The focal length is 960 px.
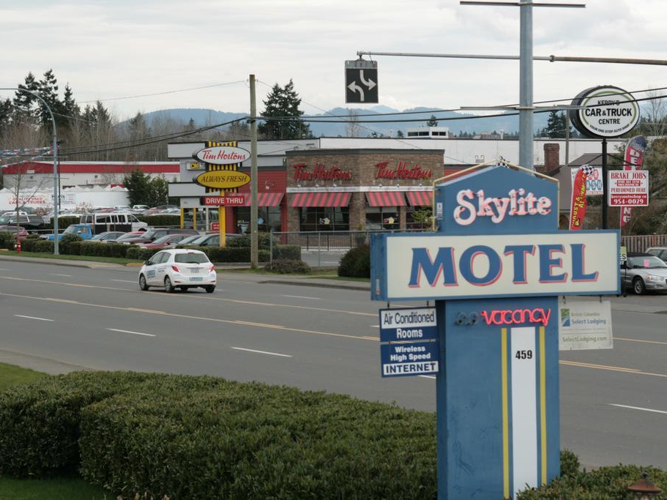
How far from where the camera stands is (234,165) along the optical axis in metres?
49.0

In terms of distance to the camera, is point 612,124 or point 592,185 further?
point 592,185

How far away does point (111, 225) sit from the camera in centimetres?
7470

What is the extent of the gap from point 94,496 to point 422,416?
9.41 feet

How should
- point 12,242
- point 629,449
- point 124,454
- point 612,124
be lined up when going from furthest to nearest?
point 12,242
point 612,124
point 629,449
point 124,454

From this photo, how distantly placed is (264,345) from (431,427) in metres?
12.4

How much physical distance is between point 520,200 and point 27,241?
57516 millimetres

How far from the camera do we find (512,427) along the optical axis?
6.27 m

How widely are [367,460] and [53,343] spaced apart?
14968mm

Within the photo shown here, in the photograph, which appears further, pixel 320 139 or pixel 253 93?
pixel 320 139

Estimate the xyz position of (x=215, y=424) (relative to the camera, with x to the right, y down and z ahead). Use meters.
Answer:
(-0.95, 1.41, 7.70)

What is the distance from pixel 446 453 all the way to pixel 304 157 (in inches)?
2273

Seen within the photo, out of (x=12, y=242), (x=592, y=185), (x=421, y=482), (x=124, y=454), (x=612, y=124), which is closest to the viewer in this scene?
(x=421, y=482)

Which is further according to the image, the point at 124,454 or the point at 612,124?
the point at 612,124

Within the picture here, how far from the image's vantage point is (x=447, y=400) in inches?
242

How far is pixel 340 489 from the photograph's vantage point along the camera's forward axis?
20.6 ft

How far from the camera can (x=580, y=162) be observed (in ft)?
200

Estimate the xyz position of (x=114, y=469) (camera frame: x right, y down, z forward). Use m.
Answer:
(-1.82, 1.82, 7.94)

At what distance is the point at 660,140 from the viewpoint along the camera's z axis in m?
50.4

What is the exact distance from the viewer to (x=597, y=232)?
6.42 meters

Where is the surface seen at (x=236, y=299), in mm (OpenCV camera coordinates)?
(-3092, 1569, 30604)

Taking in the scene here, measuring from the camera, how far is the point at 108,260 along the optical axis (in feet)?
167

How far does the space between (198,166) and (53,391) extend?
214 ft
